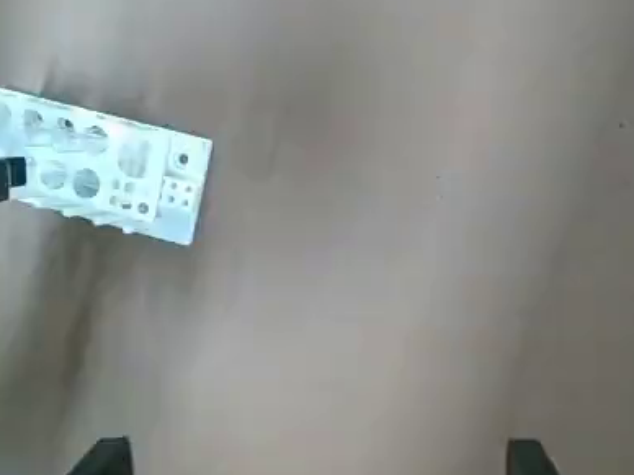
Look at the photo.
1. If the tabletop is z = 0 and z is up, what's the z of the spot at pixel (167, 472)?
It's 0.000 meters up.
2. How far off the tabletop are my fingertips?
The tips are 0.403 meters up.
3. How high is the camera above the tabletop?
The camera is at 0.551 meters.
